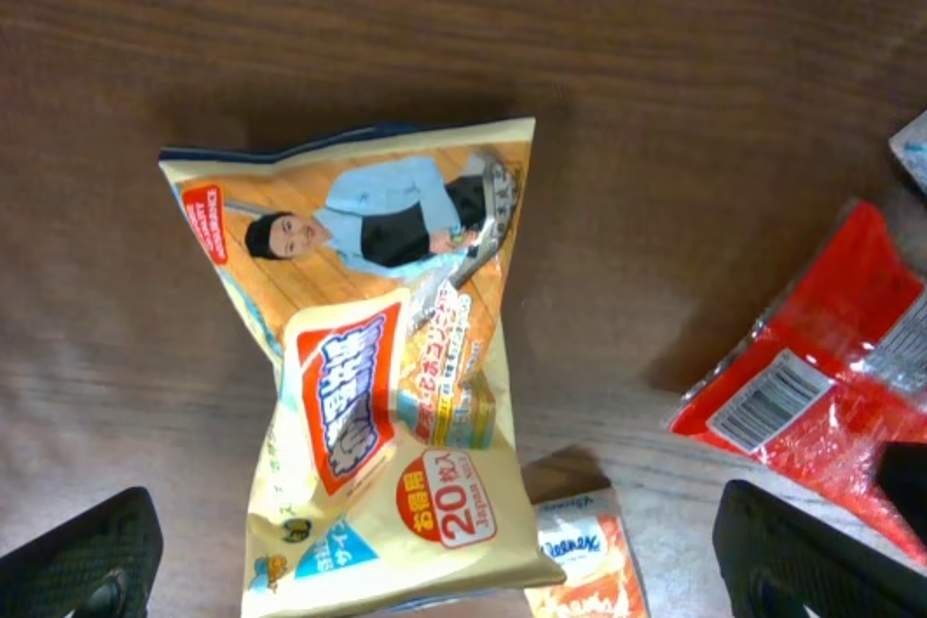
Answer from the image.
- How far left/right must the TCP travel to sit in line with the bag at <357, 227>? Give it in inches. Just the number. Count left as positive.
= +1.1
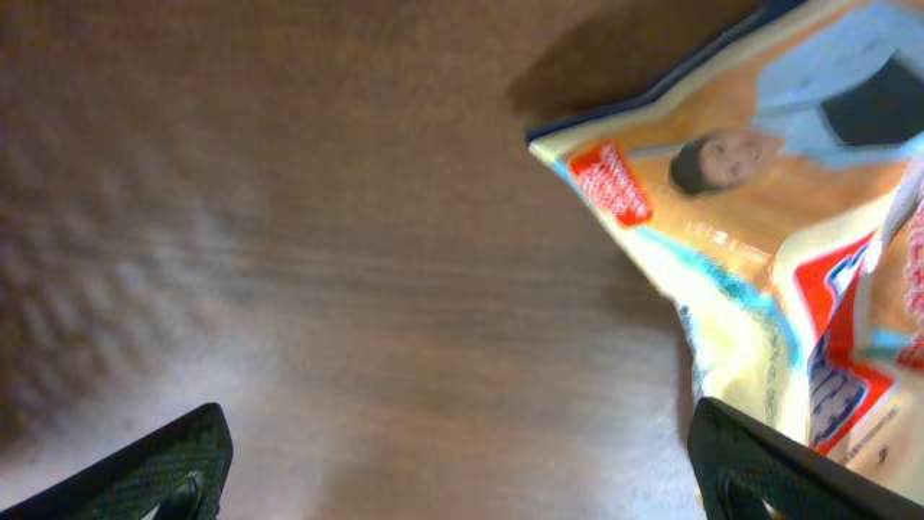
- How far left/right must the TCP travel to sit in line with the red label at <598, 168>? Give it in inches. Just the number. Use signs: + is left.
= -1.7
